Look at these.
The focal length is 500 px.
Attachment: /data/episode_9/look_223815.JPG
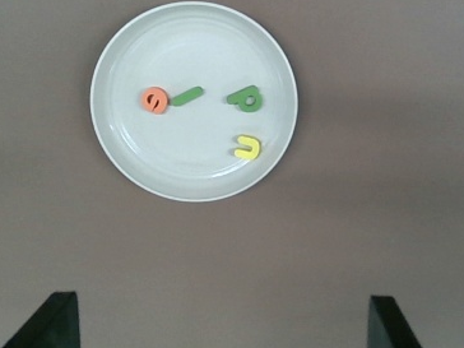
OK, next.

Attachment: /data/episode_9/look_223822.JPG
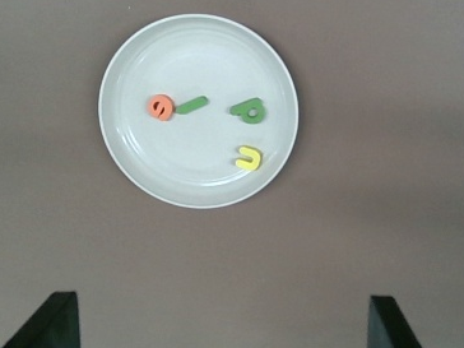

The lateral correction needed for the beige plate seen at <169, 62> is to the left.
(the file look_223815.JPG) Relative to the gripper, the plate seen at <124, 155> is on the left.
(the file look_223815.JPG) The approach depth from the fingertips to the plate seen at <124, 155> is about 336 mm.
